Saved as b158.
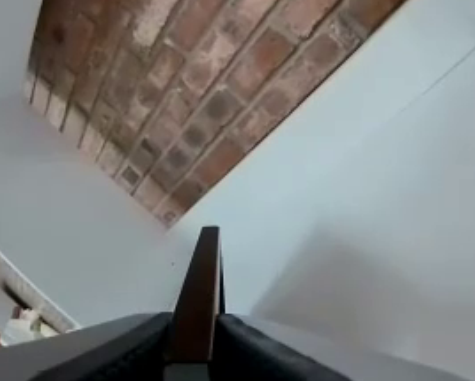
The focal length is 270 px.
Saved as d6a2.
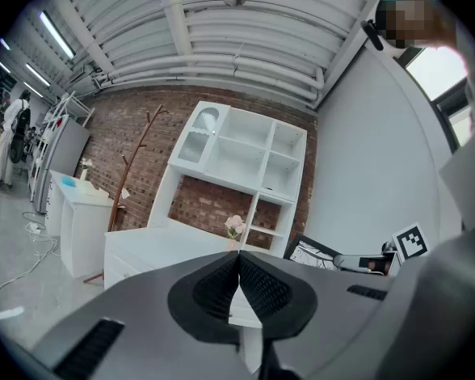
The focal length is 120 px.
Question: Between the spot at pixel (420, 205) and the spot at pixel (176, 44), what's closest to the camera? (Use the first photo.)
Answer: The spot at pixel (420, 205) is closest.

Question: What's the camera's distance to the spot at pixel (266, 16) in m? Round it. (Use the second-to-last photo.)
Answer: About 0.33 metres.

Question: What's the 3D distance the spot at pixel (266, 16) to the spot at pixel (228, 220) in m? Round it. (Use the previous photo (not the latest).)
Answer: Around 0.31 metres, point to point.

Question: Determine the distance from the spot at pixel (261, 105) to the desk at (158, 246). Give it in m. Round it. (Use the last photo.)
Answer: Roughly 1.76 metres.

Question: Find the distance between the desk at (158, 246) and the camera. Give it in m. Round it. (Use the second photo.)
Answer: That's 0.59 metres.

